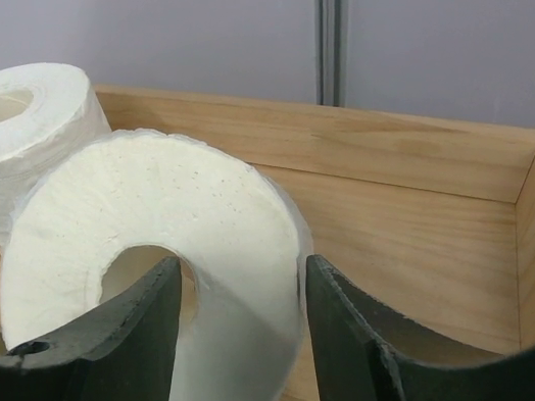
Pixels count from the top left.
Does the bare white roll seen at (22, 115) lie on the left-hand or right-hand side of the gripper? left
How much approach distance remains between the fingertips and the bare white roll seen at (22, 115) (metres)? 0.130m
